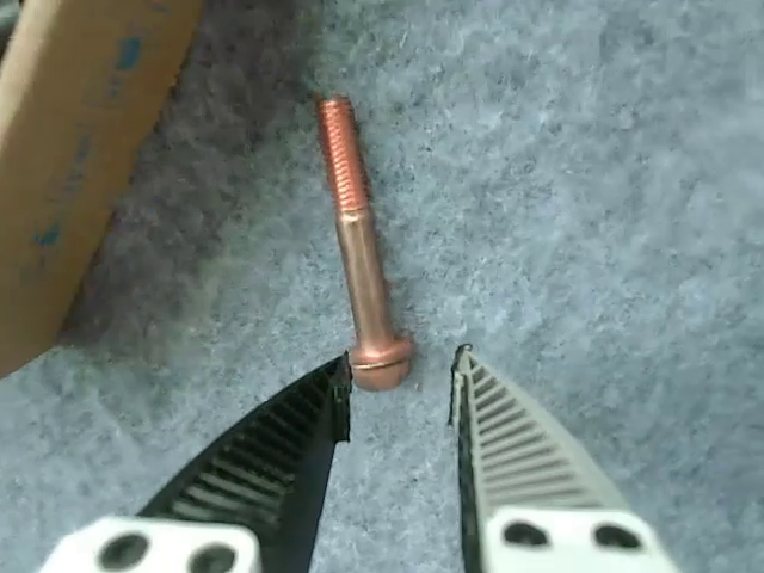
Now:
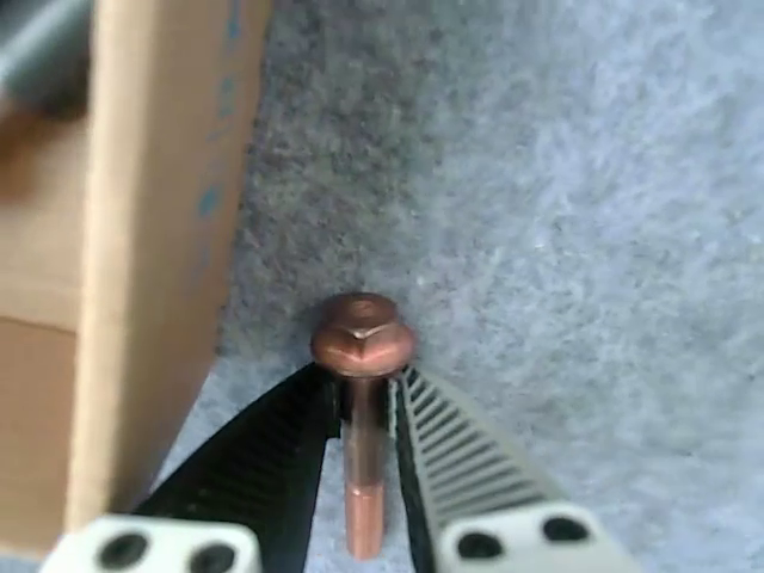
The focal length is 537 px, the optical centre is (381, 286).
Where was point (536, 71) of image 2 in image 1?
[289, 217]
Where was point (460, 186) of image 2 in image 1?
[231, 269]
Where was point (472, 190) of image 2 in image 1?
[238, 274]
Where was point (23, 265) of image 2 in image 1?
out of view
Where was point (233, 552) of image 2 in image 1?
on the gripper
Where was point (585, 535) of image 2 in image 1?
on the gripper
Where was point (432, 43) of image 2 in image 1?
[230, 179]
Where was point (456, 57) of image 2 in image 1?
[243, 192]
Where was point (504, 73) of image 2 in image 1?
[270, 211]
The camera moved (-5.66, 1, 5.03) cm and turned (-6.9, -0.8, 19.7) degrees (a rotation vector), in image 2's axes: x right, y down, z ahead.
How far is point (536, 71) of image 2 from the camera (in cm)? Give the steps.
In image 1: (289, 217)
Lens distortion: small
With the camera's turn undone = (289, 217) rotated by (6.9, 0.8, -19.7) degrees = (266, 186)
Shift in x = 266 − 536 = -270 px
Pixels from centre = 266 − 381 = -115 px
Depth = (focal length × move right − pixels from centre × move ahead) / shift = (537 × (-5.66) − (-115) × 5.03) / (-270) = (-3039.42 − (-578.45)) / (-270) = -2460.97 / (-270) = 9.1 cm
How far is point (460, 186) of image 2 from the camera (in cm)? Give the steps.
In image 1: (231, 269)
Lens distortion: small
With the camera's turn undone = (231, 269) rotated by (6.9, 0.8, -19.7) degrees = (230, 256)
Shift in x = 230 − 460 = -230 px
Pixels from centre = 230 − 381 = -151 px
Depth = (focal length × move right − pixels from centre × move ahead) / shift = (537 × (-5.66) − (-151) × 5.03) / (-230) = (-3039.42 − (-759.53)) / (-230) = -2279.89 / (-230) = 9.9 cm
